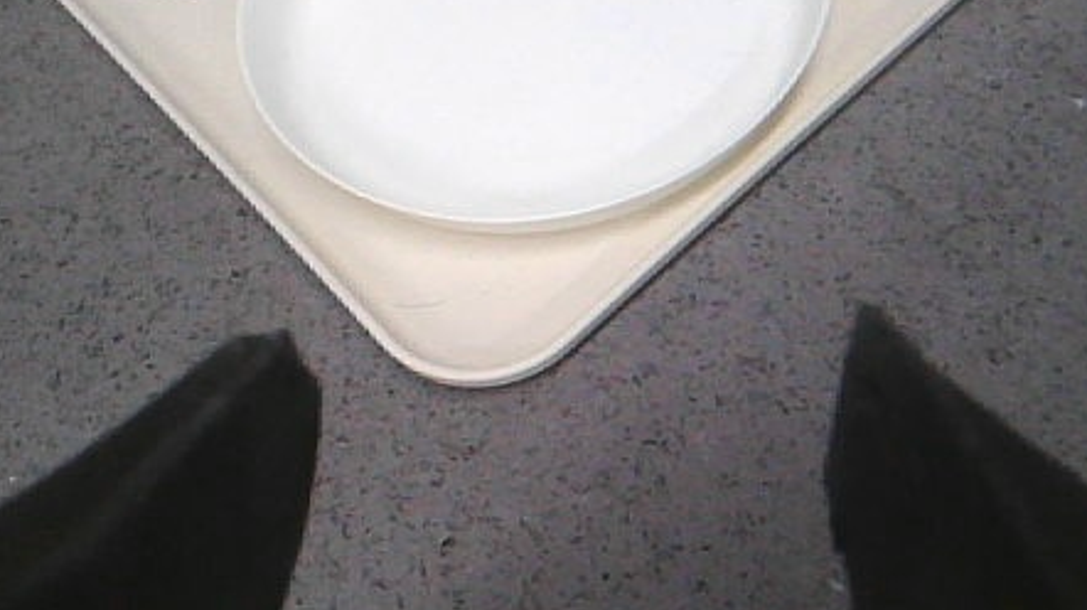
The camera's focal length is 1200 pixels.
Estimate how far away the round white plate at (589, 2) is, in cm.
37.1
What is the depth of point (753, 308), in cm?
31.9
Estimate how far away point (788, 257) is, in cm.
32.7
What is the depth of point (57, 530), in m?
0.08
